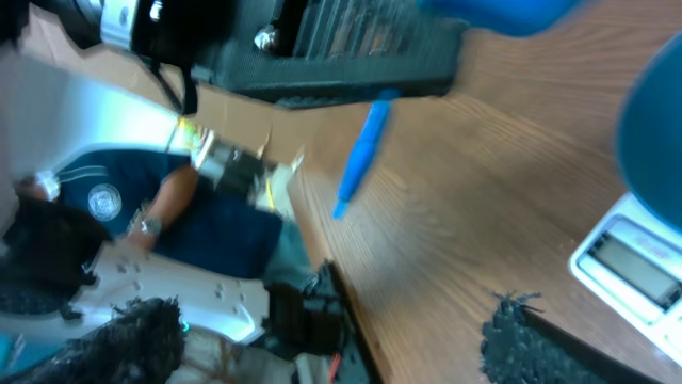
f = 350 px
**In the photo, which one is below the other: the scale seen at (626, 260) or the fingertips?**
the fingertips

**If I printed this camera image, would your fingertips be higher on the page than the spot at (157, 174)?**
no

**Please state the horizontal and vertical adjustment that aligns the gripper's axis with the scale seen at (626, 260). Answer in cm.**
right by 22.5 centimeters / down by 9.0 centimeters

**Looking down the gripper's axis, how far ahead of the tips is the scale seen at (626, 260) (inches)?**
6.0 inches

